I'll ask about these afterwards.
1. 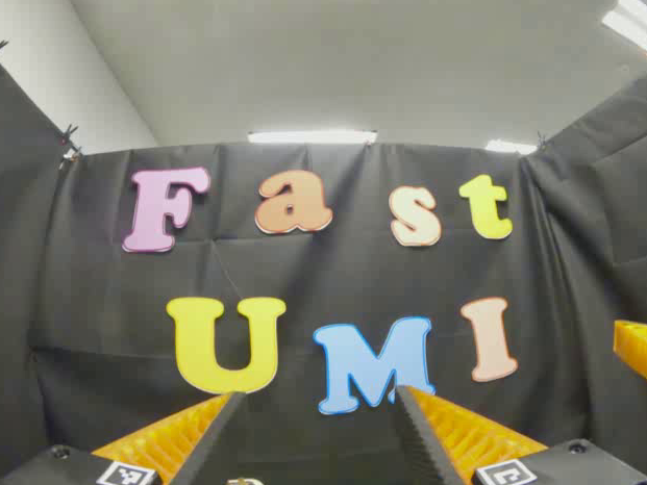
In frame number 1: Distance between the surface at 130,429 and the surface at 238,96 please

289.4 cm

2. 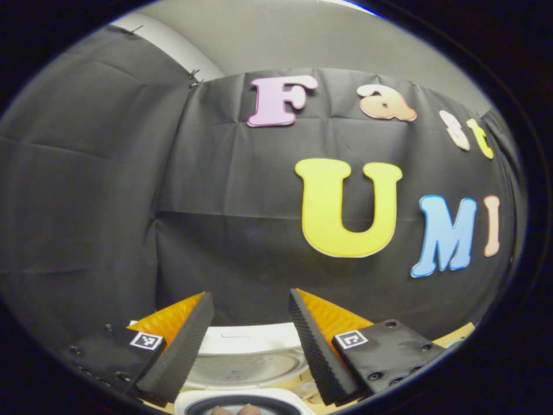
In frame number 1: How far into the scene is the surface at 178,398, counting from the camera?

82.3 cm

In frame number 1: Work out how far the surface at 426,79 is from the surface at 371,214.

216.9 cm

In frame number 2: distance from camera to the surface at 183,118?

71.2 cm

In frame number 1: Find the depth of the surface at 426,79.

247.8 cm

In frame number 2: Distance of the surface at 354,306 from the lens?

48.4 cm

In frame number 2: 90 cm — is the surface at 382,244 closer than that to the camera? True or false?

true

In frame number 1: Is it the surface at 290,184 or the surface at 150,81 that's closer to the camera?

the surface at 290,184

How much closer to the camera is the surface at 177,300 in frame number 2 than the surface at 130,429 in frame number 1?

19.6 cm

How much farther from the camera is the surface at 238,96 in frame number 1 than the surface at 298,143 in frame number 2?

205.3 cm

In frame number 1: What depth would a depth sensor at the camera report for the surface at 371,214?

110.3 cm

